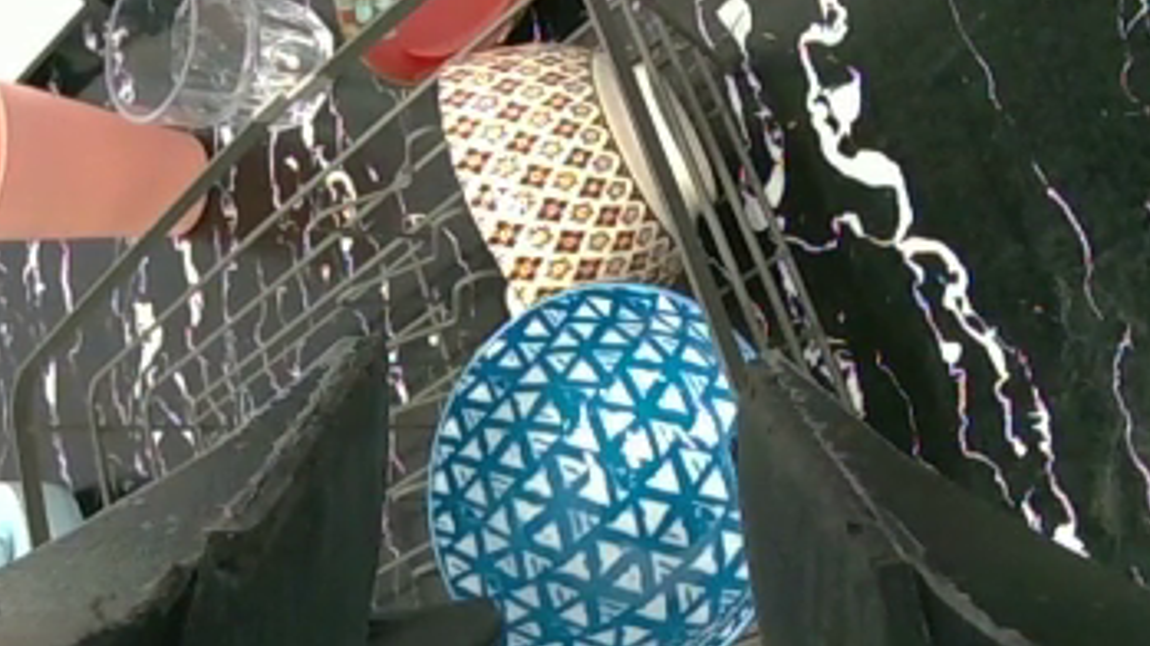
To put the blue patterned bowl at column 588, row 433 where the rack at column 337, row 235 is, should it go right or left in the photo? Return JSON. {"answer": "left"}
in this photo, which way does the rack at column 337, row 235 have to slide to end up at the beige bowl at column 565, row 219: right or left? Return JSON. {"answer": "right"}
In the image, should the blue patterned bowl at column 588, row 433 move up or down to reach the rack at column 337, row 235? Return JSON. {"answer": "up"}
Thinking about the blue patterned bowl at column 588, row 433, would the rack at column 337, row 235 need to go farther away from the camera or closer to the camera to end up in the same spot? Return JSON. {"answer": "closer"}
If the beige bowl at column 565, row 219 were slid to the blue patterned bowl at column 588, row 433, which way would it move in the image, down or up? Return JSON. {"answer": "down"}
